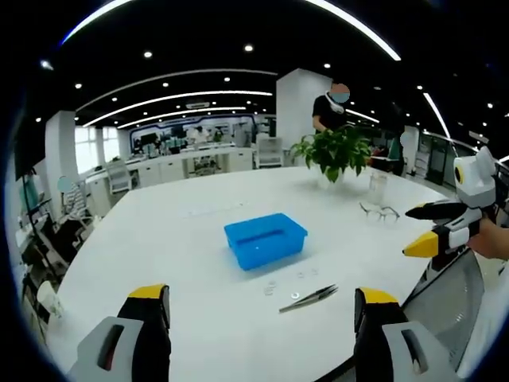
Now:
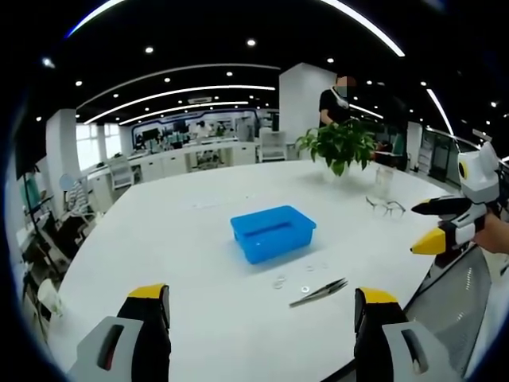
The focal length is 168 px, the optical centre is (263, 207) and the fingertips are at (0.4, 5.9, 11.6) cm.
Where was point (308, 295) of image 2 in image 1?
[298, 301]
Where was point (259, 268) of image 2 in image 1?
[252, 274]
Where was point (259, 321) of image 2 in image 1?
[251, 326]
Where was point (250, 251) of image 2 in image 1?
[243, 257]
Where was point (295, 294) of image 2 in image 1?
[285, 300]
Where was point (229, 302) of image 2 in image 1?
[222, 307]
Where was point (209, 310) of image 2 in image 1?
[204, 314]
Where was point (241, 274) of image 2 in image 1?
[234, 280]
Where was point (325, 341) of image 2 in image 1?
[316, 345]
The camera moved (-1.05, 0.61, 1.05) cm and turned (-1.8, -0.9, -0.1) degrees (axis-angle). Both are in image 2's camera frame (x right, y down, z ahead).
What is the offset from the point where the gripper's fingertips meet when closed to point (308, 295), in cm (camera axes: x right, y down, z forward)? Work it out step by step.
In image 1: (298, 301)
Lens distortion: too large to triangulate
Depth by eye ≈ 25.5 cm
Right of the camera ≈ 7.8 cm
Down from the camera ≈ 15.3 cm
From the fingertips = (right, down, depth) - fingertips = (7.8, 15.3, 25.5) - (0.4, 5.9, 11.6) = (7.4, 9.4, 13.9) cm
Between the fingers? no
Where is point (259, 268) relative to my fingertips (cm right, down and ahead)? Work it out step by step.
In image 1: (252, 274)
Lens distortion: small
With the camera's turn undone = (252, 274) rotated by (1.8, 0.9, 0.1) degrees = (255, 268)
Shift in x = 255 - 259 = -4 px, too small to triangulate
Depth by eye ≈ 32.0 cm
Right of the camera ≈ -0.8 cm
Down from the camera ≈ 12.2 cm
From the fingertips = (right, down, depth) - fingertips = (-0.8, 12.2, 32.0) - (0.4, 5.9, 11.6) = (-1.2, 6.3, 20.4) cm
Between the fingers? no
